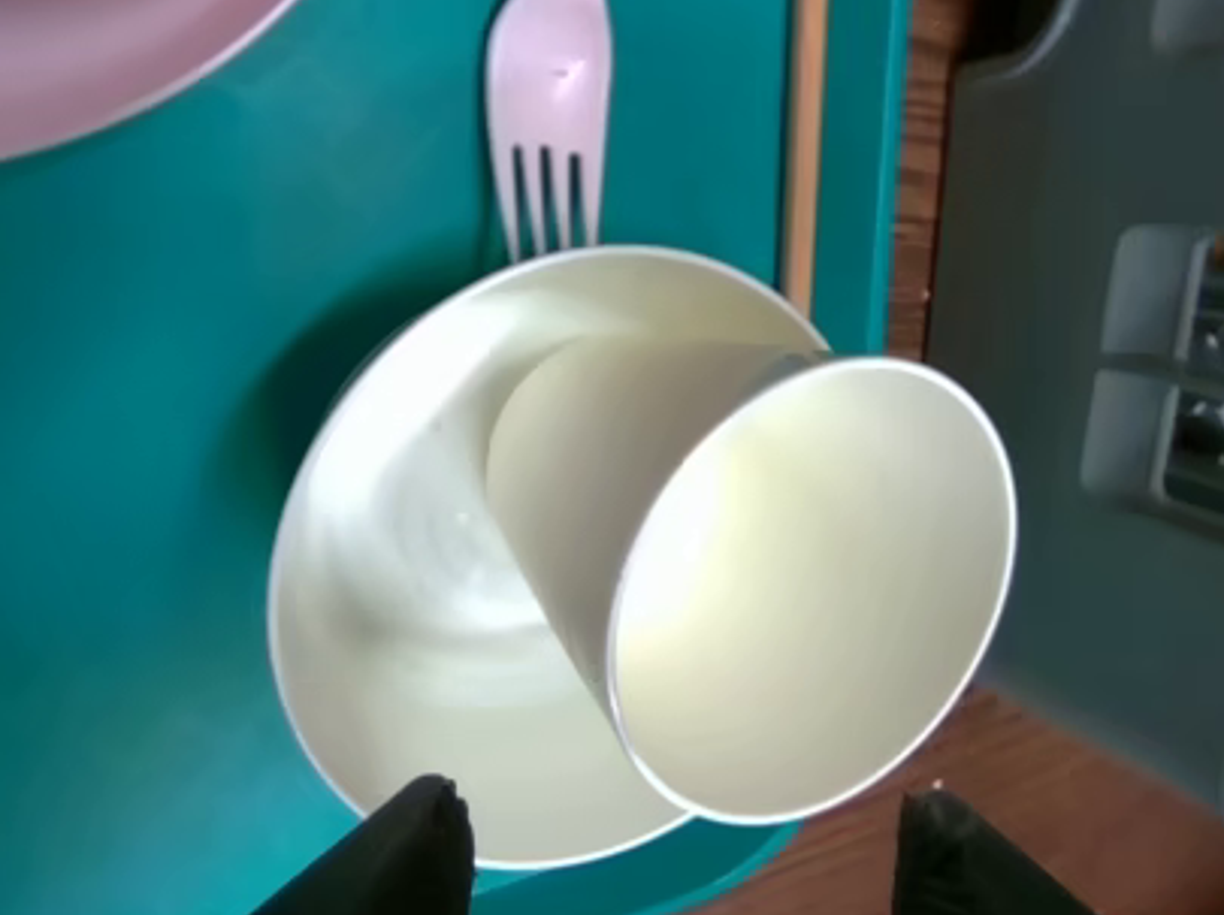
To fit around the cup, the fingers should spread 0.08 m.
